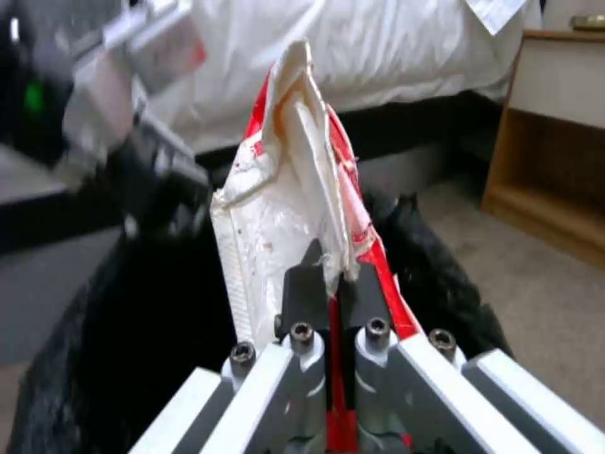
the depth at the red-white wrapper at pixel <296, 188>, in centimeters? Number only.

15.0

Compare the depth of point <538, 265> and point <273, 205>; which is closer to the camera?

point <273, 205>

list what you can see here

A gripper holding a crumpled red and white wrapper, a black bag, another robot arm, a bed with white bedding, a wooden nightstand and carpet.

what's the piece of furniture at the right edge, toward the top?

It's a wooden nightstand with an open shelf.

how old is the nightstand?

can't tell from the photo

